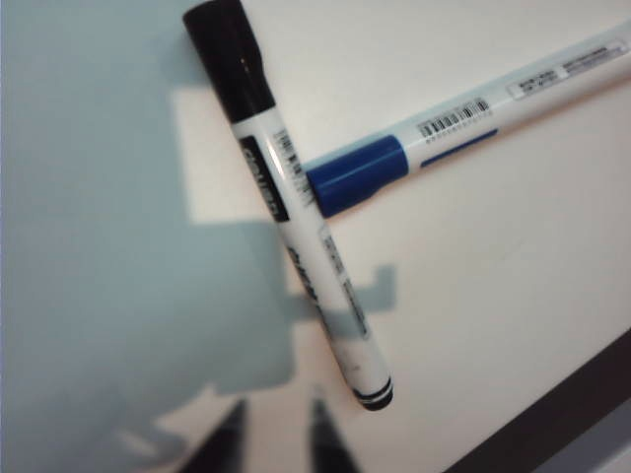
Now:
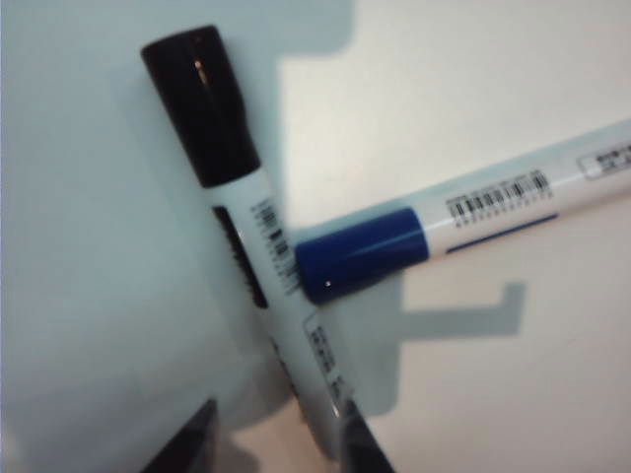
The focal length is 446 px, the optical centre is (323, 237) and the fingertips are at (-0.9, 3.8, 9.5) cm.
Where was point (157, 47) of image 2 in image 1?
[195, 12]
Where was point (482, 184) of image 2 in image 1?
[442, 112]
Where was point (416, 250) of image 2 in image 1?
[399, 165]
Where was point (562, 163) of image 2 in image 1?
[496, 90]
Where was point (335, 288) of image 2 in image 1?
[341, 203]
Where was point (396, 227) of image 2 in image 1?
[382, 148]
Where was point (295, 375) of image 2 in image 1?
[313, 279]
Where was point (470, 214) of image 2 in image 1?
[436, 133]
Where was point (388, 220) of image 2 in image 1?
[377, 144]
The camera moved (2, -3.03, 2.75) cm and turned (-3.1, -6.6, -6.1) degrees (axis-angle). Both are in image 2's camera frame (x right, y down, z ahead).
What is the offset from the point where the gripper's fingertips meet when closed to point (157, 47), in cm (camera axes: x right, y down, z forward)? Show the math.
Match in image 1: (195, 12)
Lens distortion: small
Corrected for the turn = (195, 12) rotated by (3.1, 6.6, 6.1) degrees = (272, -23)
Parallax in x = 272 − 157 = 115 px
Pixels from centre = 272 − 323 = -51 px
Depth = (focal length × move right − pixels from centre × move ahead) ÷ parallax = (446 × 2 − (-51) × 2.75) ÷ 115 = (892 − (-140.25)) ÷ 115 = 1032.25 ÷ 115 = 9.0 cm
Right of the camera = (x − centre x) × depth ÷ focal length = (157 − 323) × 9.0 ÷ 446 = -3.3 cm
Down from the camera = (y − centre y) × depth ÷ focal length = (47 − 237) × 9.0 ÷ 446 = -3.8 cm
Offset = (right, down, depth) − fingertips = (-3.3, -3.8, 9.0) − (-0.9, 3.8, 9.5) = (-2.4, -7.6, -0.5) cm
Between the fingers? no
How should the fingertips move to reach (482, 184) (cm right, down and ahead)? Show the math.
Match in image 1: (442, 112)
Lens distortion: small
Corrected for the turn = (442, 112) rotated by (3.1, 6.6, 6.1) degrees = (516, 97)
Parallax in y = 97 − 184 = -87 px
Pixels from centre = 97 − 237 = -140 px
Depth = (focal length × move down − pixels from centre × move ahead) ÷ parallax = (446 × (-3.03) − (-140) × 2.75) ÷ (-87) = (-1351.38 − (-385)) ÷ (-87) = -966.38 ÷ (-87) = 11.1 cm
Right of the camera = (x − centre x) × depth ÷ focal length = (482 − 323) × 11.1 ÷ 446 = 4.0 cm
Down from the camera = (y − centre y) × depth ÷ focal length = (184 − 237) × 11.1 ÷ 446 = -1.3 cm
Offset = (right, down, depth) − fingertips = (4.0, -1.3, 11.1) − (-0.9, 3.8, 9.5) = (4.9, -5.1, 1.6) cm
Between the fingers? no
